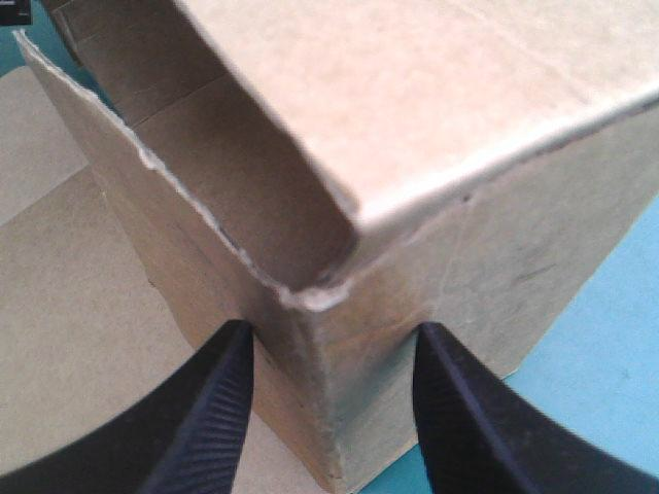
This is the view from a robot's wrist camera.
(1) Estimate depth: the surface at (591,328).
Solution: Roughly 9.8 in.
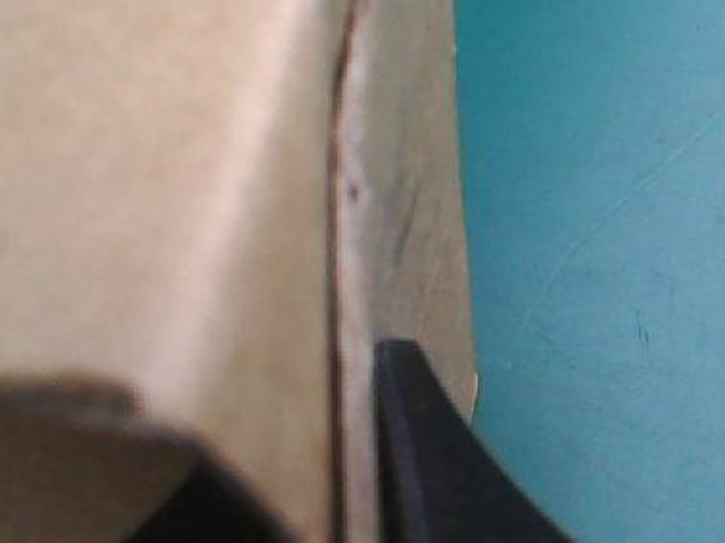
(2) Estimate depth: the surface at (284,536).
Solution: Roughly 3.1 in.
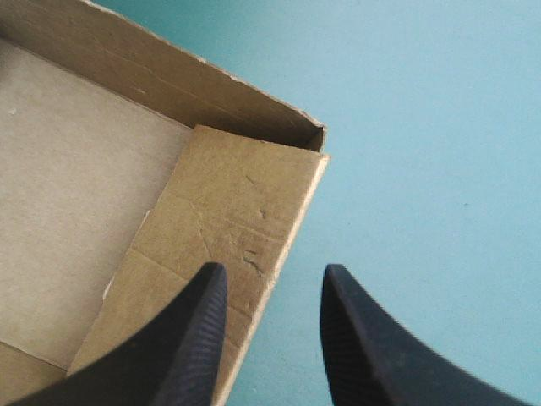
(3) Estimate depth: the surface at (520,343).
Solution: Roughly 12.2 in.
